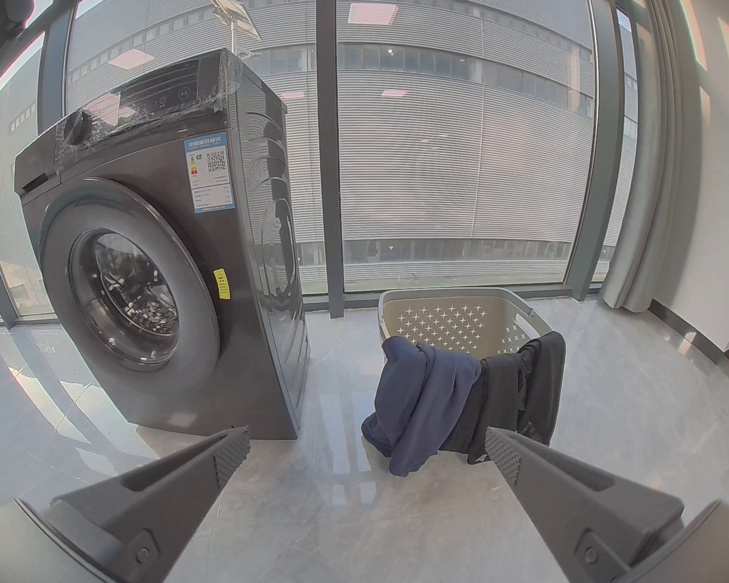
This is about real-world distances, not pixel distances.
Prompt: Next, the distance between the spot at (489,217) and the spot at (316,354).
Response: 105.5 cm.

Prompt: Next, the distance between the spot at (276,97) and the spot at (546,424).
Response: 97.3 cm.

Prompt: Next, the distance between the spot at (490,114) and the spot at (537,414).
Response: 122.1 cm.

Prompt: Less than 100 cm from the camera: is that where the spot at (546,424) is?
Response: Yes.

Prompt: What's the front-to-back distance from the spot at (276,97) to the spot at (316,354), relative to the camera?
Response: 45.1 cm.

